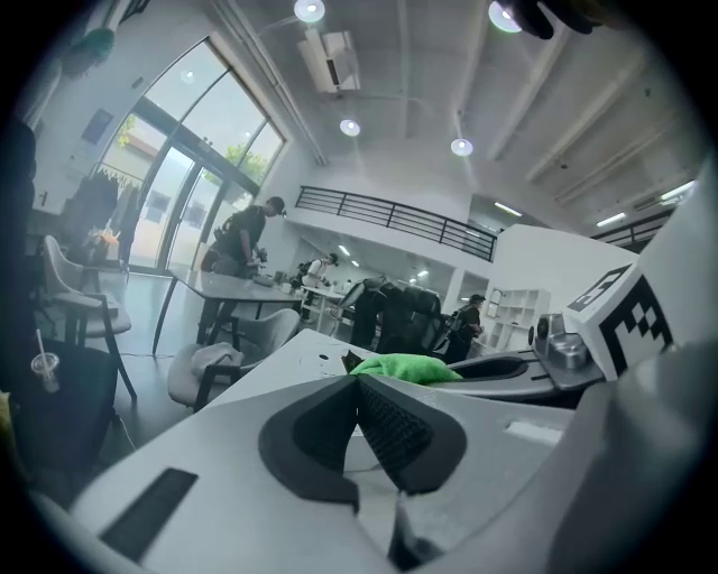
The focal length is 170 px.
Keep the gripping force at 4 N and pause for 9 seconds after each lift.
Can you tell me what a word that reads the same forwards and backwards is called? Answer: A palindrome
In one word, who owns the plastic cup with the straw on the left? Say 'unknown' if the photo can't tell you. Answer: Unknown
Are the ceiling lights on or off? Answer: They are on
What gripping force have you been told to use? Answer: I've been told to use a gripping force of 4 N.
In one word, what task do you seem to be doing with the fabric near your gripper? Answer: Grasping
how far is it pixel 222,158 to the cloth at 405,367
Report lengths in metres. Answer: Between pixel 222,158 and the cloth at 405,367, the distance is 4.68 m.
